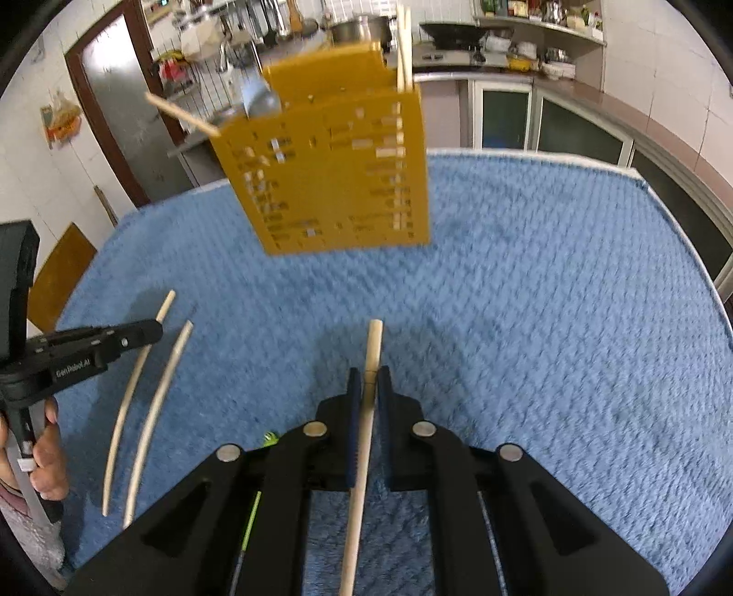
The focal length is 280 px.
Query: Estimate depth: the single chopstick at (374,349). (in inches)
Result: 5.1 in
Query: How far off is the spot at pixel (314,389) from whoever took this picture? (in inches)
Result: 6.7 in
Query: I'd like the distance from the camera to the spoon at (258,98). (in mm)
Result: 184 mm
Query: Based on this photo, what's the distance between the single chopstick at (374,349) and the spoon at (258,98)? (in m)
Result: 0.226 m
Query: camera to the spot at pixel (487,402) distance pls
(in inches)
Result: 5.7 in
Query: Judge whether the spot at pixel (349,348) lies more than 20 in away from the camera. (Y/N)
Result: N
